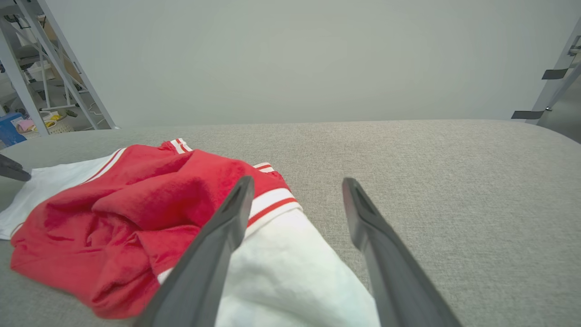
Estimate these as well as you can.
> What depth does the camera see point [205, 170] at, in cm?
14.7 centimetres
> Would you say point [274, 195] or point [216, 270] is farther from the camera?
point [274, 195]
> Please tell me the depth of point [183, 61] as seen from the camera. Measure in cm.
55.0 centimetres
> how far away is point [472, 176] from the camera in this shot
Measure in cm.
22.5 centimetres
> From the camera, how far is point [309, 260], in cm?
11.8 centimetres
> How far from point [183, 61] is point [472, 176], in cm?
61.7 centimetres
> Point [159, 274] closer than 7 centimetres to the lens? (yes/no)
no
